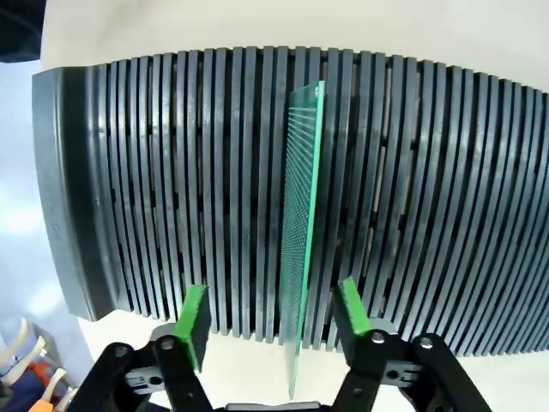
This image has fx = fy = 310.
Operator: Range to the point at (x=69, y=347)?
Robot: Around 175.1 cm.
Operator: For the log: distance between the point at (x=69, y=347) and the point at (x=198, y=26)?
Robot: 241.0 cm
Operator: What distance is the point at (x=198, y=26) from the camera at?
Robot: Roughly 16.1 cm from the viewpoint.
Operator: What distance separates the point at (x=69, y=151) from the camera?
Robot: It's 16.0 cm away.
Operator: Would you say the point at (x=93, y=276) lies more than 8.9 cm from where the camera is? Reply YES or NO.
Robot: YES.
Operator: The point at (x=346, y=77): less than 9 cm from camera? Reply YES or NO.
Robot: NO.
